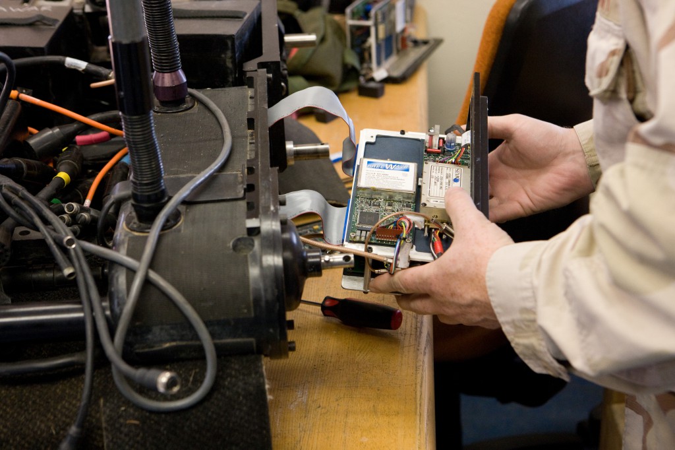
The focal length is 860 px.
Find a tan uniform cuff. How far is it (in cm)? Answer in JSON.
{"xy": [589, 150], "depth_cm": 107.1}
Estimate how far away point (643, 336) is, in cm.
74.3
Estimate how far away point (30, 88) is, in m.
1.050
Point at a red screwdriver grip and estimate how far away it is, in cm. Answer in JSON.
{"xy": [362, 313], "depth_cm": 94.6}
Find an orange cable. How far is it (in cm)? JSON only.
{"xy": [64, 112], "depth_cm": 102.6}
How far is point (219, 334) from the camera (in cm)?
76.6
